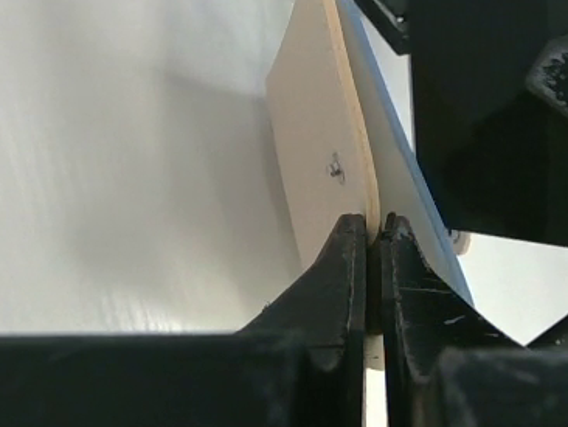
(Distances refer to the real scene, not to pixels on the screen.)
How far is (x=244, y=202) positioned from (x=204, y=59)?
5.6 cm

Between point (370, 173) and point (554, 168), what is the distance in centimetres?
4.3

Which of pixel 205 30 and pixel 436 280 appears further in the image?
pixel 205 30

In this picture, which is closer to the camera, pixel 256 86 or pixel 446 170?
pixel 446 170

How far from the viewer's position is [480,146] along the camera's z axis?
14.3 cm

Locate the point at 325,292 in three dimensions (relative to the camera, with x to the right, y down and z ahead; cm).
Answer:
(0.7, 1.2, 9.6)

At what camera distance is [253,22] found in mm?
242

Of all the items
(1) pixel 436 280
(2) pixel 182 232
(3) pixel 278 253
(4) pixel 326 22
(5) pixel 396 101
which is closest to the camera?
(1) pixel 436 280

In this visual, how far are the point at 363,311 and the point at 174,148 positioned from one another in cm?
15.0

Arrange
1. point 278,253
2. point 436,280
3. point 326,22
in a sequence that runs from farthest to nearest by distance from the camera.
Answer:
point 278,253 → point 326,22 → point 436,280

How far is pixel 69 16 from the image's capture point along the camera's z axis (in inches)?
7.98

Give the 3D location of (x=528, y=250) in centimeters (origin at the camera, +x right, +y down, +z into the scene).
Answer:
(14.8, 2.3, 35.5)

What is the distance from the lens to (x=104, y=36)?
20.9 centimetres

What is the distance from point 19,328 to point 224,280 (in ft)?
0.227

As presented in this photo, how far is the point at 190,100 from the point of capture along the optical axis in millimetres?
227

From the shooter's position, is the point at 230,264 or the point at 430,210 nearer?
the point at 430,210

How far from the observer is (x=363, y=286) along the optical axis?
3.86 inches

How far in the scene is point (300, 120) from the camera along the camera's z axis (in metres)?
0.182

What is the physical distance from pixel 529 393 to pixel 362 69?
126 mm

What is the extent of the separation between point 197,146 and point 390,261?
135 millimetres

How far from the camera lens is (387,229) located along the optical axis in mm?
131

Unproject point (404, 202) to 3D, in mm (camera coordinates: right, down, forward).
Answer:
(30, -3, 149)

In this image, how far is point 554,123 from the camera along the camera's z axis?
129mm
